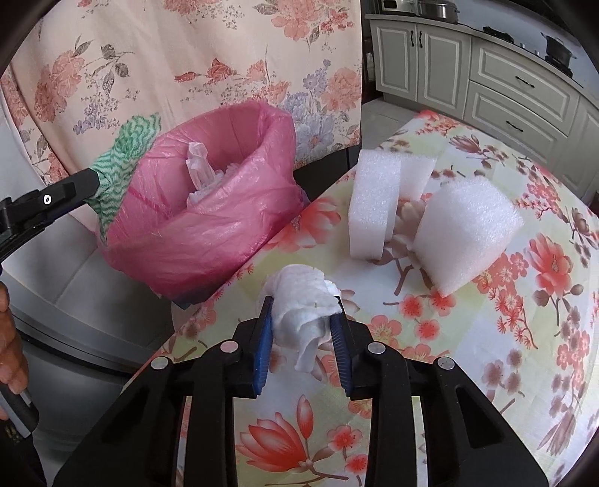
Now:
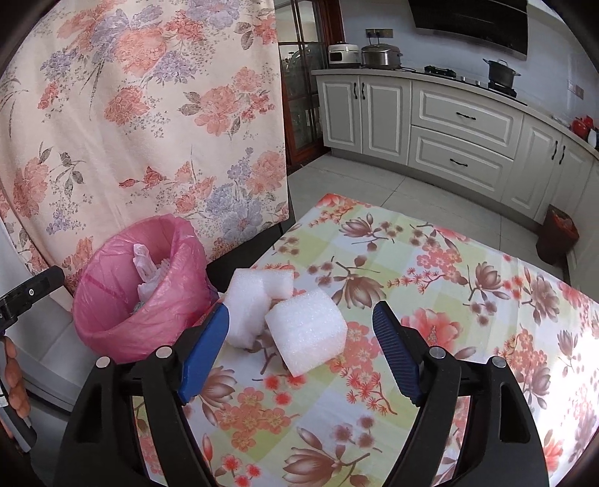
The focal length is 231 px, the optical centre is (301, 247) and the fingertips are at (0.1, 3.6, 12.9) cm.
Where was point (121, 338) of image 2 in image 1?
[171, 244]
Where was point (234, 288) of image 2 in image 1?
[365, 169]
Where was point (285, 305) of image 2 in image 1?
[459, 186]
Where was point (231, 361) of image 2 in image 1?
[348, 278]
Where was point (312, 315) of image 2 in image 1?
[493, 201]
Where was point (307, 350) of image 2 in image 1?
[488, 247]
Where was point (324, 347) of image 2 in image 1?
[500, 245]
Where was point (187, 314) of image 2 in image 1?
[274, 215]
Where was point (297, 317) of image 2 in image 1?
[479, 200]
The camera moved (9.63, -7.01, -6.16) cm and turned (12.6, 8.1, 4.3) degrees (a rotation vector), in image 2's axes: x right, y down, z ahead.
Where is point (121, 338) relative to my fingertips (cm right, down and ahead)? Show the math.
Same point in image 1: (171, 244)
Lens distortion: too large to triangulate
Depth ≈ 19.4 cm
Right of the camera ≈ -21.0 cm
Down from the camera ≈ 10.6 cm
Offset = (right, down, depth) − fingertips = (-21.0, 10.6, 19.4) − (0.1, 3.6, 12.9) = (-21.1, 7.0, 6.5) cm
Between the fingers? no
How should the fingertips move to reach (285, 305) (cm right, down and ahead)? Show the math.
Same point in image 1: (459, 186)
Lens distortion: too large to triangulate
Depth ≈ 20.3 cm
Right of the camera = (x − centre x) × depth ÷ focal length = (285 − 301) × 20.3 ÷ 231 = -1.4 cm
Down from the camera = (y − centre y) × depth ÷ focal length = (305 − 247) × 20.3 ÷ 231 = 5.1 cm
Offset = (right, down, depth) − fingertips = (-1.4, 5.1, 20.3) − (0.1, 3.6, 12.9) = (-1.5, 1.5, 7.4) cm
Between the fingers? no
